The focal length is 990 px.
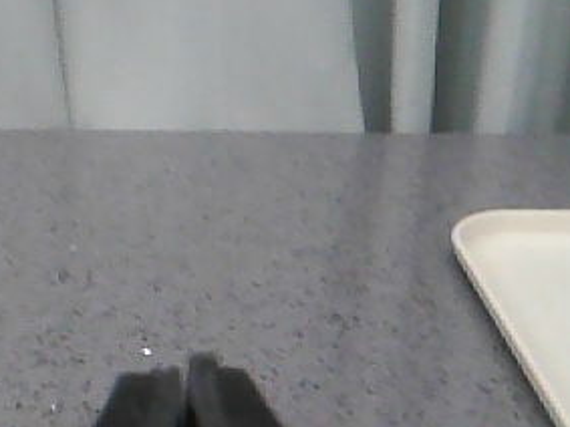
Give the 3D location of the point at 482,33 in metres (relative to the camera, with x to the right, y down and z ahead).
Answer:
(0.124, -0.114, 0.643)

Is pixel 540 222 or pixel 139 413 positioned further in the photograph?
pixel 540 222

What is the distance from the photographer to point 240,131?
625 mm

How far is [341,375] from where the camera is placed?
368 mm

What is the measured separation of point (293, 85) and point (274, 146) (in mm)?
46

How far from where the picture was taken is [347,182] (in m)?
0.551

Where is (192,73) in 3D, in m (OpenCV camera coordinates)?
(-0.058, -0.088, 0.616)

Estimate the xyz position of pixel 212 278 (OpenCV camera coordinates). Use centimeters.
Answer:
(-3.2, 2.9, 43.5)

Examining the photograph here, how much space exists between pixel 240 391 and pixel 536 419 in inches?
10.22

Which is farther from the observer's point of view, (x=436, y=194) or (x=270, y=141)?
(x=270, y=141)

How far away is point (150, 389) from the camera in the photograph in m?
0.110

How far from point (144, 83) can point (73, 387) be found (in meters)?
0.304

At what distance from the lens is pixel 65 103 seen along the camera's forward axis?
0.618 meters

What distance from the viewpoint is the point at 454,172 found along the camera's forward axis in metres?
0.575

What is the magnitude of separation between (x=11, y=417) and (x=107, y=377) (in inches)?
1.60

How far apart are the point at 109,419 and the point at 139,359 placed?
0.892 ft

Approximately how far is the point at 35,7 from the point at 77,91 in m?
0.059

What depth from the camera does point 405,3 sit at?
614mm

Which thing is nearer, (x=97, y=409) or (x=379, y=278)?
(x=97, y=409)

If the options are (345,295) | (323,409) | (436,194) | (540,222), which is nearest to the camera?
(323,409)

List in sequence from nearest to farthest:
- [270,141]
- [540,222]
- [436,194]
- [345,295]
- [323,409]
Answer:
[323,409] → [345,295] → [540,222] → [436,194] → [270,141]

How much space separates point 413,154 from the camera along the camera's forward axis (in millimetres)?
601

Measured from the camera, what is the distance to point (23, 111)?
61.6 cm
